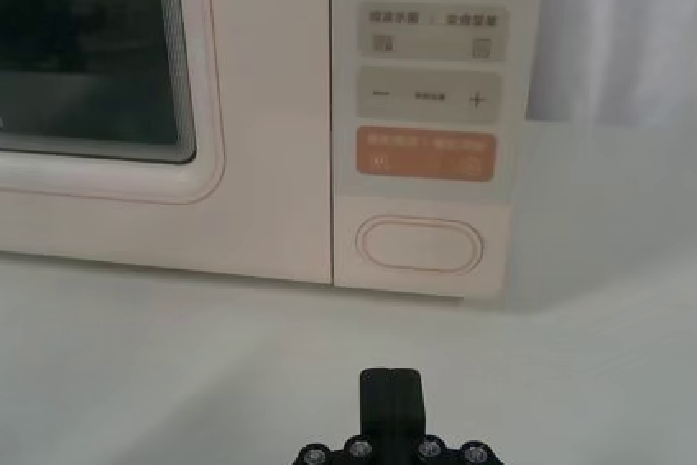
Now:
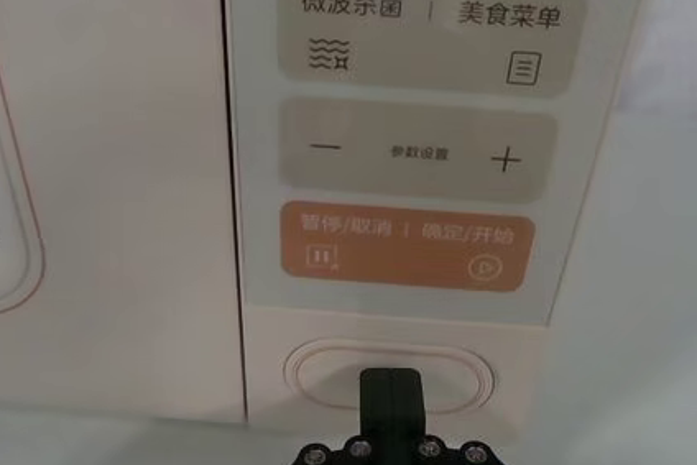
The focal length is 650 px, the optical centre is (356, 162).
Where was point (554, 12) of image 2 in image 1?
[494, 18]
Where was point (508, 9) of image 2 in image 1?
[470, 17]
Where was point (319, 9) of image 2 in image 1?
[378, 19]
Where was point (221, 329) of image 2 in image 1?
[320, 212]
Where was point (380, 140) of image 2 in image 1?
[409, 89]
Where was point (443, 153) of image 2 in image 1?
[442, 96]
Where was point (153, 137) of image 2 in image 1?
[291, 90]
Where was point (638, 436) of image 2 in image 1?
[591, 309]
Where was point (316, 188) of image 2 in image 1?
[376, 118]
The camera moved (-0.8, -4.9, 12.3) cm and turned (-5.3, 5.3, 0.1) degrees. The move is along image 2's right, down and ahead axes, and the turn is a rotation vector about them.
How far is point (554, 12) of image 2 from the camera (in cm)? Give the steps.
Same point in image 1: (494, 18)
Lens distortion: small
Corrected for the turn = (494, 18) rotated by (5.3, -5.3, -0.1) degrees = (435, -44)
Shift in x = 435 - 554 = -119 px
Pixels from centre = 435 - 356 = 79 px
Depth = (focal length * move right - pixels from centre * move ahead) / shift = (650 * (-0.8) - 79 * 12.3) / (-119) = (-520 - 971.7) / (-119) = -1491.7 / (-119) = 12.5 cm
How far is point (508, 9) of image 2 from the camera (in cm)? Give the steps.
Same point in image 1: (470, 17)
Lens distortion: small
Corrected for the turn = (470, 17) rotated by (5.3, -5.3, -0.1) degrees = (411, -46)
Shift in x = 411 - 508 = -97 px
Pixels from centre = 411 - 356 = 55 px
Depth = (focal length * move right - pixels from centre * move ahead) / shift = (650 * (-0.8) - 55 * 12.3) / (-97) = (-520 - 676.5) / (-97) = -1196.5 / (-97) = 12.3 cm
